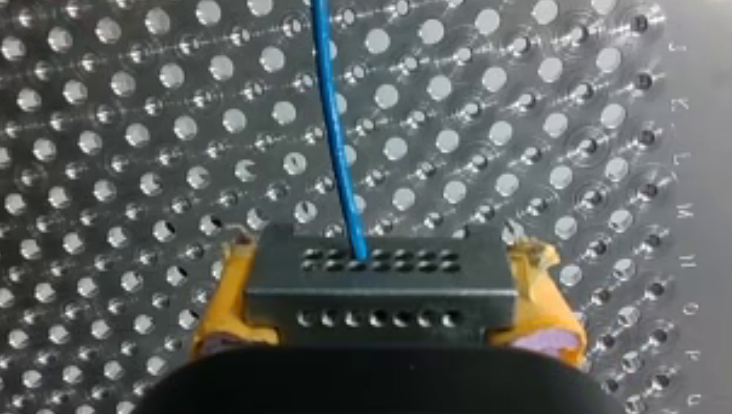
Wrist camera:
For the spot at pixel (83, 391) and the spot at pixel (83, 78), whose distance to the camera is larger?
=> The spot at pixel (83, 391)
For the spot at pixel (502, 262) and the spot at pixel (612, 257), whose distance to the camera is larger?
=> The spot at pixel (612, 257)
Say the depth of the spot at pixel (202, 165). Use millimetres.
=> 288 mm
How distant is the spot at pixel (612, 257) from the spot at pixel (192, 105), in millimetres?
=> 171 mm
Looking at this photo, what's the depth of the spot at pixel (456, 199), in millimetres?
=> 278 mm
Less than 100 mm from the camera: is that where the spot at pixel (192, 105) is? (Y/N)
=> N
